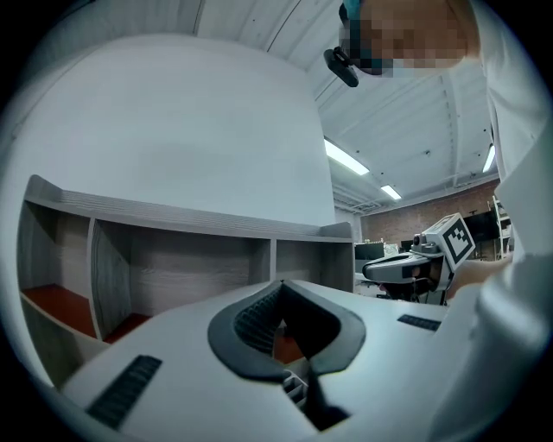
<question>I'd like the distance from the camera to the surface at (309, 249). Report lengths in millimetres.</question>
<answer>Around 411 mm.</answer>
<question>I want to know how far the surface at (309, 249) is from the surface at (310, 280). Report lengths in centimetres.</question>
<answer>About 10.4 cm, straight-line.</answer>
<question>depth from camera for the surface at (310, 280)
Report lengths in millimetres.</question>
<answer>Approximately 396 mm.</answer>
